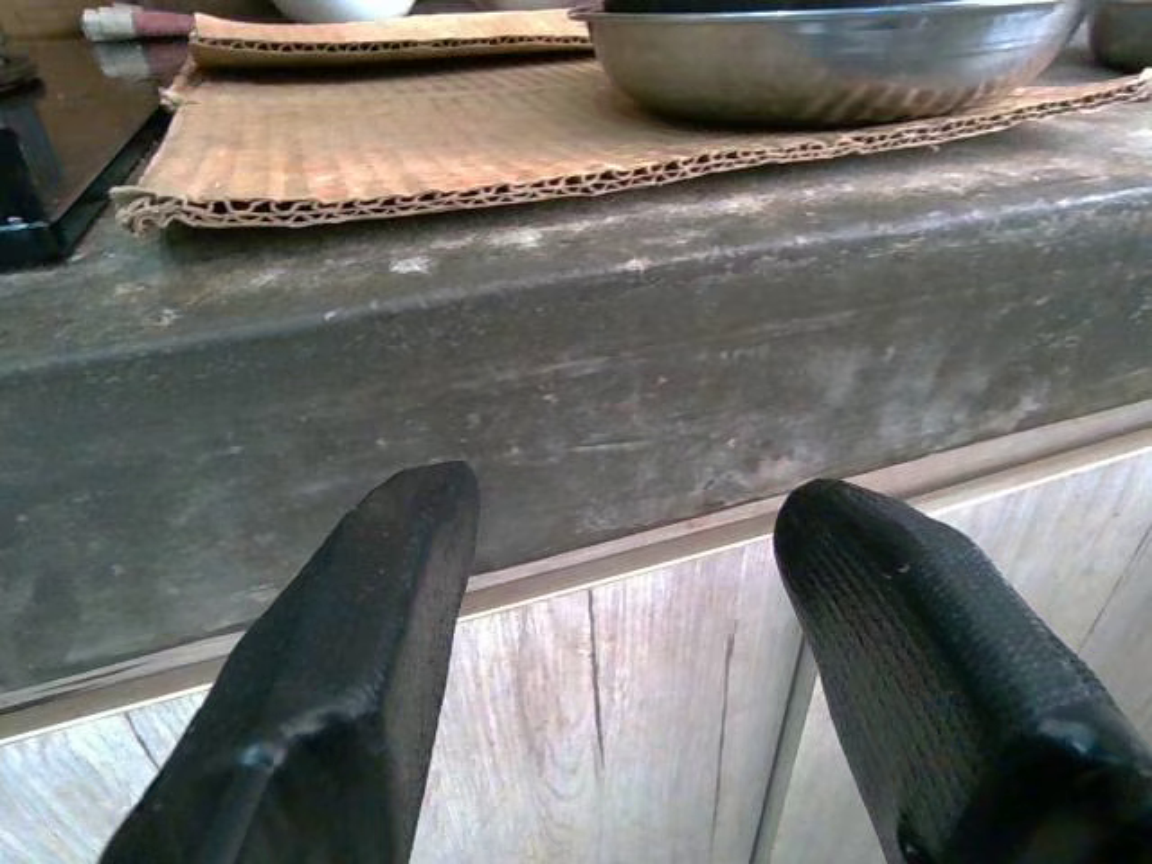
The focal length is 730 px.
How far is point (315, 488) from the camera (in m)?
0.153
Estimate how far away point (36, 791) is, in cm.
17.8
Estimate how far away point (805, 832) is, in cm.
33.1
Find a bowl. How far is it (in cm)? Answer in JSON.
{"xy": [850, 63], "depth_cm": 17.7}
